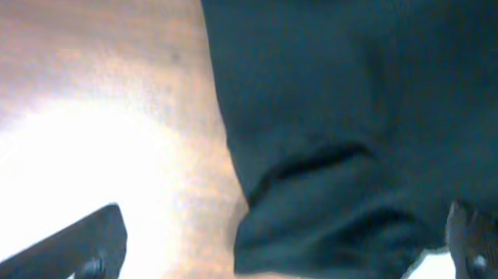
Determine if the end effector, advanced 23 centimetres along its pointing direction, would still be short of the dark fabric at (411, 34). Nope.
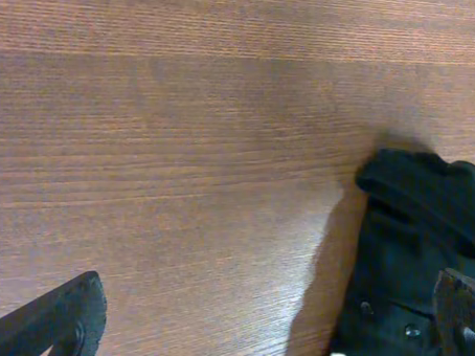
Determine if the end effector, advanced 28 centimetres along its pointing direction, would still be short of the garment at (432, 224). Nope.
